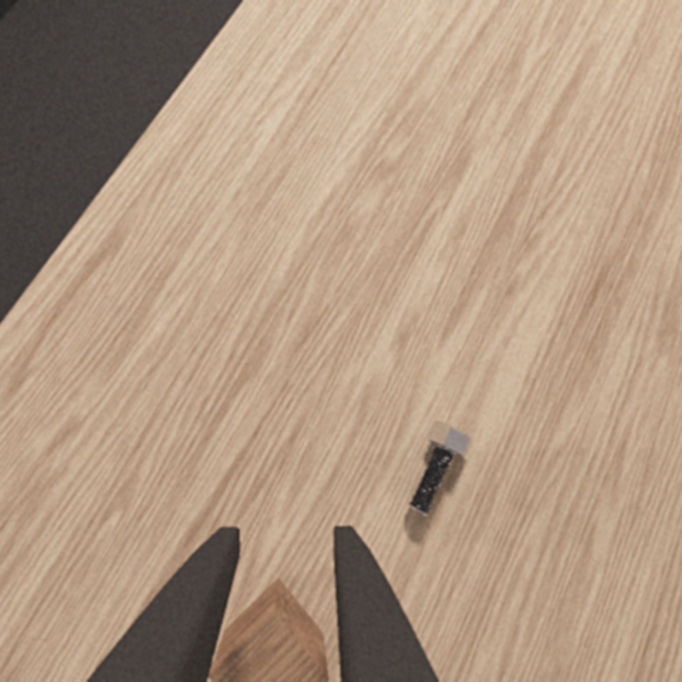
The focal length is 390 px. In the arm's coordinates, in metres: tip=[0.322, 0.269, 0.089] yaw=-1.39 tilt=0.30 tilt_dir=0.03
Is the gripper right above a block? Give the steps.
Block: at (272, 642)
Spot straight below the gripper: (291, 493)
Offset right in the image ≈ -0.007 m
Offset up in the image ≈ -0.050 m
Image right, in the arm's axes = (cos(yaw), sin(yaw)) = (cos(-1.39), sin(-1.39)) = (0.180, -0.984)
Image up, in the arm's axes = (-sin(yaw), cos(yaw)) = (0.984, 0.180)
Move = offset right × image right + offset up × image up = -0.007 × (0.180, -0.984) + (-0.050) × (0.984, 0.180) = (-0.050, -0.002) m
Target = tip + move = (0.322, 0.269) + (-0.050, -0.002) = (0.272, 0.267) m
Length of the move = √((-0.050)² + (-0.002)²) = 0.050 m
Lined up (within 0.02 m)? 0.050 ≥ 0.02, so no
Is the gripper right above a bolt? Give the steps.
Bolt: at (442, 456)
Spot straight below the gripper: (291, 493)
Offset right in the image ≈ 0.075 m
Offset up in the image ≈ 0.019 m
Image right, in the arm's axes = (cos(yaw), sin(yaw)) = (cos(-1.39), sin(-1.39)) = (0.180, -0.984)
Image up, in the arm's axes = (-sin(yaw), cos(yaw)) = (0.984, 0.180)
Move = offset right × image right + offset up × image up = 0.075 × (0.180, -0.984) + 0.019 × (0.984, 0.180) = (0.032, -0.070) m
Target = tip + move = (0.322, 0.269) + (0.032, -0.070) = (0.354, 0.199) m
Length of the move = √(0.032² + (-0.070)²) = 0.077 m
Lined up (within 0.02 m)? 0.077 ≥ 0.02, so no
